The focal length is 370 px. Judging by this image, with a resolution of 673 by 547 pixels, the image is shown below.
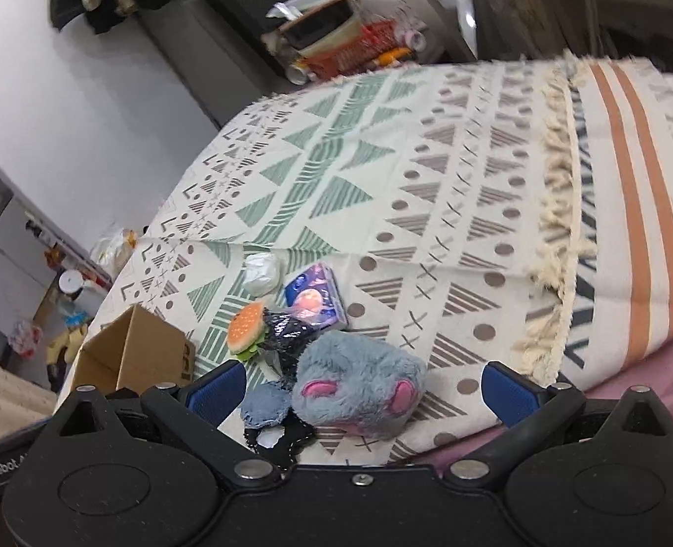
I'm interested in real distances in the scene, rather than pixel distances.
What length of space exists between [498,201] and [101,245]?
1477 millimetres

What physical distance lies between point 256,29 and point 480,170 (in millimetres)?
724

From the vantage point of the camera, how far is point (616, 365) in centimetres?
19.2

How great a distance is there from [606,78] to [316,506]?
1.825ft

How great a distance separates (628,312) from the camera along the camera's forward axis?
20.3 cm

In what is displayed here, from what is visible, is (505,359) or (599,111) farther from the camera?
(599,111)

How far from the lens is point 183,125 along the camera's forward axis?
5.311ft

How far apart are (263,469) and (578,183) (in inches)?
14.22

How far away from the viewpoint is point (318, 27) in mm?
607

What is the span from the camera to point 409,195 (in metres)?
0.393

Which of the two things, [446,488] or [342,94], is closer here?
[446,488]

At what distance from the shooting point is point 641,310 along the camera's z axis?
19.7 cm

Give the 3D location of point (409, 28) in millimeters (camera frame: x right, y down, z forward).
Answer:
(155, -552, 685)

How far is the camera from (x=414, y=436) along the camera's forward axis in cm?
24.6

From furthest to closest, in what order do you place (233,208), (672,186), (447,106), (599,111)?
(233,208) → (447,106) → (599,111) → (672,186)

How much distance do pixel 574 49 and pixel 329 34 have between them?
562 mm

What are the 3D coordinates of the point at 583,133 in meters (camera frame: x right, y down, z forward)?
(0.273, -0.158, 0.322)

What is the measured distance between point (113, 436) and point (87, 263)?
1889 mm

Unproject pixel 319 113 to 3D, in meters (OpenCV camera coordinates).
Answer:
(-0.033, -0.283, 0.612)

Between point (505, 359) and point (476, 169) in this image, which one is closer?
point (505, 359)

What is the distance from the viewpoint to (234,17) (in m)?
0.740

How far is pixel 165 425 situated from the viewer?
71mm

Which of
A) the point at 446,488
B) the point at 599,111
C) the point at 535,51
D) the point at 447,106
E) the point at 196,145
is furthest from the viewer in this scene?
the point at 196,145
